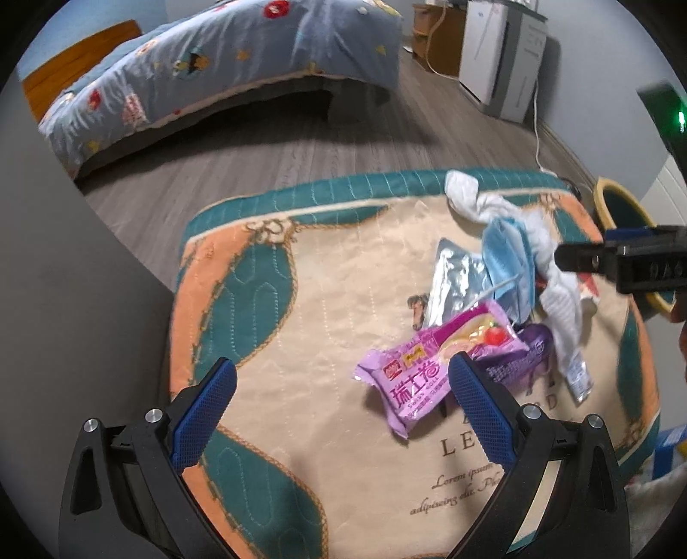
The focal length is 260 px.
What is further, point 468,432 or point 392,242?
point 392,242

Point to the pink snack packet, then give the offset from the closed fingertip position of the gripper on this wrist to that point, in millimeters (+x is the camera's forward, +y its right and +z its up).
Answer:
[438,366], offset (29, 62, -19)

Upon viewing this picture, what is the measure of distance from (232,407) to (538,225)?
28.7 cm

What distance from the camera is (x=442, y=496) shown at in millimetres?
130

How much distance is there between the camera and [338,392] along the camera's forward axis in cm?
17.4

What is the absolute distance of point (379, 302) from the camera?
208 millimetres

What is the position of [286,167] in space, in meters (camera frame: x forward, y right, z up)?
(0.672, -0.159, 0.324)

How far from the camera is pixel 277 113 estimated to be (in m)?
0.862

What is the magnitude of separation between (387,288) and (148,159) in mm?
1179

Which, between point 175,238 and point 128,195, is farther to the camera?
point 128,195

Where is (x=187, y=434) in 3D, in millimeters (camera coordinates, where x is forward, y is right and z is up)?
(62, -49, -47)

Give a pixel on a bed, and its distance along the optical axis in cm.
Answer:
(215, 73), 55.5 cm

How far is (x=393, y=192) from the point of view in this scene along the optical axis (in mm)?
250

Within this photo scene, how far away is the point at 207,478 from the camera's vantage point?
0.136 metres

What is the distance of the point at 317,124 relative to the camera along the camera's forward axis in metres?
0.794

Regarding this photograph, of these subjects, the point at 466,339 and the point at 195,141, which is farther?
the point at 195,141

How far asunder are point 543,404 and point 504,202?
204mm

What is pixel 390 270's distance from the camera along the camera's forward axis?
0.726 ft

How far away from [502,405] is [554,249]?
17.0 centimetres
